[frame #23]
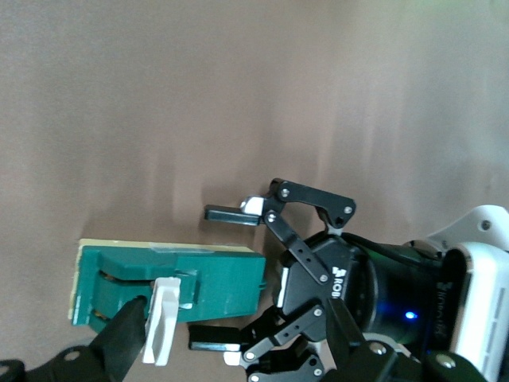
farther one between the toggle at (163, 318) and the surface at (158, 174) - the surface at (158, 174)
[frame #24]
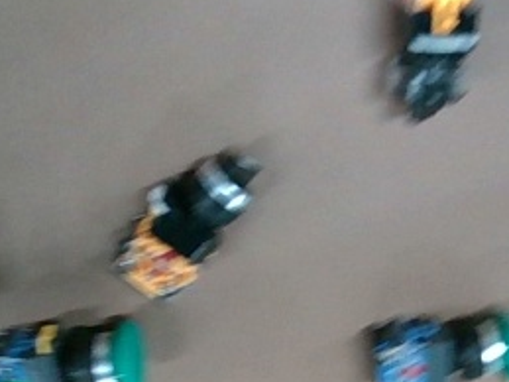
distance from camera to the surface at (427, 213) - 387mm
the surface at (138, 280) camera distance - 359mm
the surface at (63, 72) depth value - 345mm
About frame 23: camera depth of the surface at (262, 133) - 246mm
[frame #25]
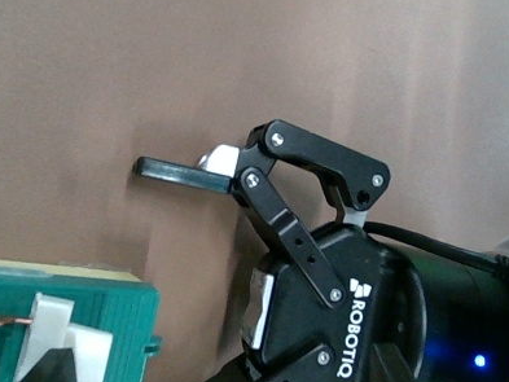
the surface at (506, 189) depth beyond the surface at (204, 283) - 153mm
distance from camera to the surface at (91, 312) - 171mm
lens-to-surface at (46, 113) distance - 185mm
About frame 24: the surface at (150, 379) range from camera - 410mm
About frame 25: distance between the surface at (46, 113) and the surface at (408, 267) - 152mm
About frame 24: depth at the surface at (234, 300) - 396mm
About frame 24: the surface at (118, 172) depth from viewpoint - 364mm
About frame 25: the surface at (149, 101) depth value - 208mm
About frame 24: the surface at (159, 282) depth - 360mm
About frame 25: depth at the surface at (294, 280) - 195mm
